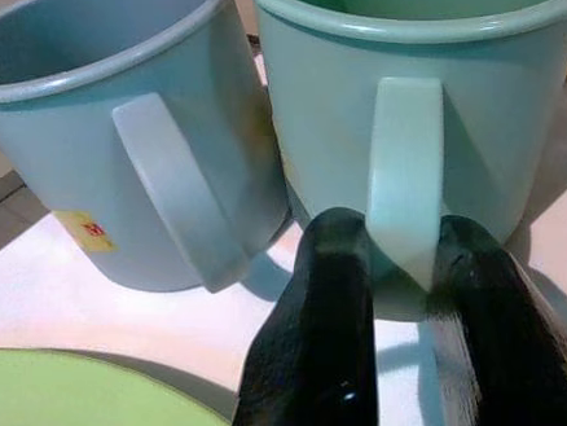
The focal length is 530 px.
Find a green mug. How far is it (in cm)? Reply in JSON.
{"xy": [427, 57], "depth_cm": 10.3}
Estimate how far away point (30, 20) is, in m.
0.163
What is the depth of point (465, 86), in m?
0.109
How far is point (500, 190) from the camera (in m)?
0.147
